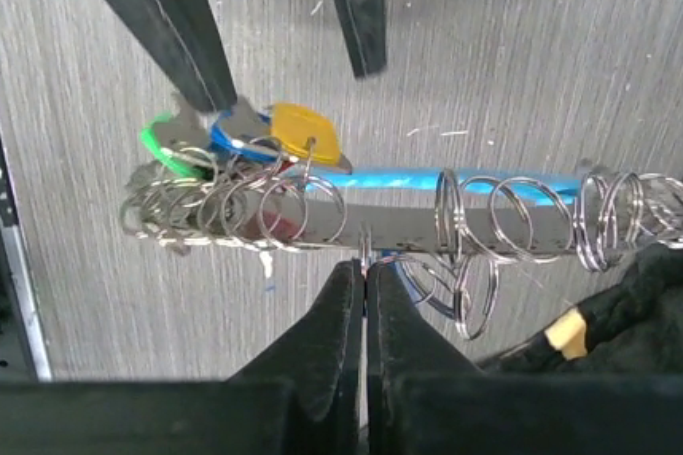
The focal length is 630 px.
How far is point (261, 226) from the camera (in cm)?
15.6
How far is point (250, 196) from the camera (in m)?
0.16
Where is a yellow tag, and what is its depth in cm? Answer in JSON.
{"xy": [296, 124], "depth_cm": 17.2}
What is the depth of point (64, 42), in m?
0.33
